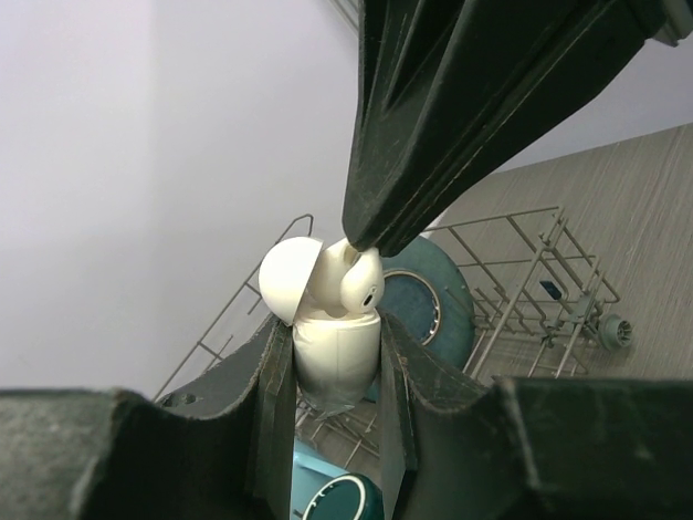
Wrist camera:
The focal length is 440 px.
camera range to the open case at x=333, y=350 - 10.7 cm
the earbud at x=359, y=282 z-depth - 11.3 cm
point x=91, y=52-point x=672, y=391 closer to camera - Point x=672, y=391
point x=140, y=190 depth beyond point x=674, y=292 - 22.7 cm
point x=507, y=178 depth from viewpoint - 83.5 cm
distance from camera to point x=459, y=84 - 9.1 cm
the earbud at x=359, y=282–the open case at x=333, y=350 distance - 1.9 cm
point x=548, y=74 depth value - 9.5 cm
